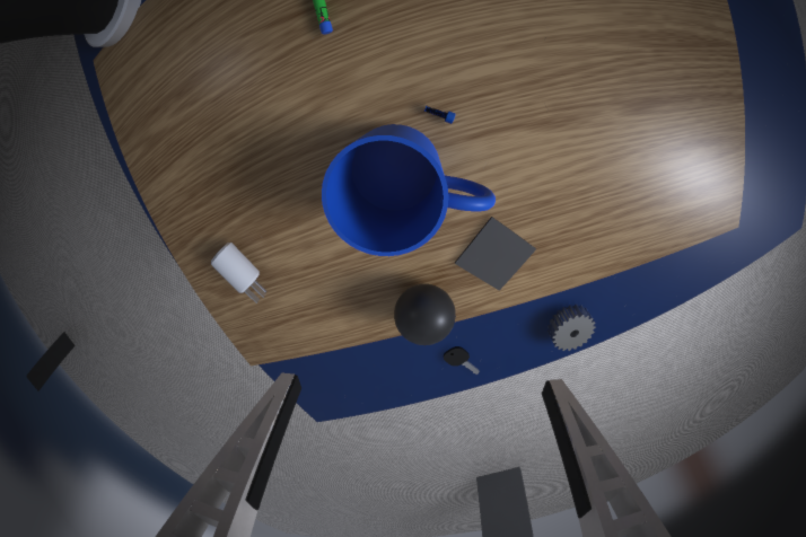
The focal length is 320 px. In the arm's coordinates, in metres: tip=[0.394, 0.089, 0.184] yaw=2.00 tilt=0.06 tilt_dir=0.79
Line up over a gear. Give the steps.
Gear: pixel (568, 323)
Going straight down, the gripper lands at: (421, 193)
Offset right in the picture ≈ 0.158 m
Offset up in the picture ≈ -0.130 m
Picture right, in the arm's axes = (cos(yaw), sin(yaw)) = (cos(2.00), sin(2.00)) = (-0.416, 0.909)
Picture up, in the arm's axes = (-sin(yaw), cos(yaw)) = (-0.909, -0.416)
Move = offset right * picture right + offset up * picture up = 0.158 * (-0.416, 0.909) + (-0.130) * (-0.909, -0.416) = (0.052, 0.198) m
New position = tip + move = (0.394, 0.089) + (0.052, 0.198) = (0.446, 0.287) m
Length of the move = sqrt(0.052^2 + 0.198^2) = 0.205 m
Lined up before moving (within 0.02 m)? 0.205 >= 0.02, so no
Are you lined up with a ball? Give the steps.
Ball: pixel (425, 314)
Going straight down, the gripper lands at: (421, 193)
Offset right in the picture ≈ 0.003 m
Offset up in the picture ≈ -0.088 m
Picture right, in the arm's axes = (cos(yaw), sin(yaw)) = (cos(2.00), sin(2.00)) = (-0.416, 0.909)
Picture up, in the arm's axes = (-sin(yaw), cos(yaw)) = (-0.909, -0.416)
Move = offset right * picture right + offset up * picture up = 0.003 * (-0.416, 0.909) + (-0.088) * (-0.909, -0.416) = (0.079, 0.039) m
New position = tip + move = (0.394, 0.089) + (0.079, 0.039) = (0.473, 0.128) m
Length of the move = sqrt(0.079^2 + 0.039^2) = 0.088 m
Lined up (within 0.02 m)? 0.088 >= 0.02, so no
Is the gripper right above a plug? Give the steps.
Plug: pixel (237, 271)
Going straight down, the gripper lands at: (421, 193)
Offset right in the picture ≈ -0.175 m
Offset up in the picture ≈ -0.064 m
Picture right, in the arm's axes = (cos(yaw), sin(yaw)) = (cos(2.00), sin(2.00)) = (-0.416, 0.909)
Picture up, in the arm's axes = (-sin(yaw), cos(yaw)) = (-0.909, -0.416)
Move = offset right * picture right + offset up * picture up = -0.175 * (-0.416, 0.909) + (-0.064) * (-0.909, -0.416) = (0.131, -0.132) m
New position = tip + move = (0.394, 0.089) + (0.131, -0.132) = (0.525, -0.043) m
Length of the move = sqrt(0.131^2 + (-0.132)^2) = 0.186 m
Lined up (within 0.02 m)? 0.186 >= 0.02, so no
